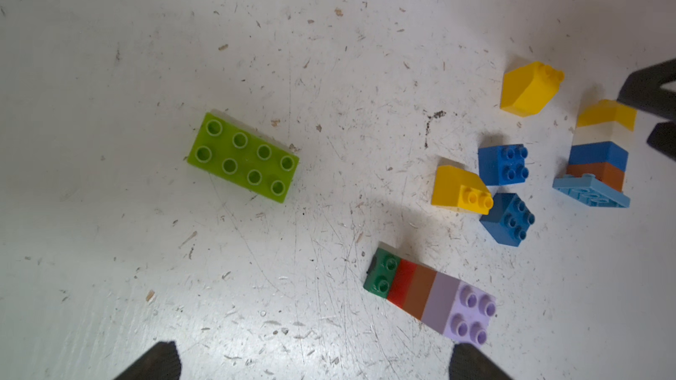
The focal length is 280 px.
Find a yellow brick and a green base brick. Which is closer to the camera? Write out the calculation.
Yellow brick: pixel (530, 86), depth ≈ 23.8 cm
Green base brick: pixel (230, 153), depth ≈ 17.4 cm
Depths: 17.4 < 23.8
Answer: green base brick
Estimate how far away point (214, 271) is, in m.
0.181
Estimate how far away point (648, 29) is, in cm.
33.4
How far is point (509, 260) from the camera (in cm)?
26.7
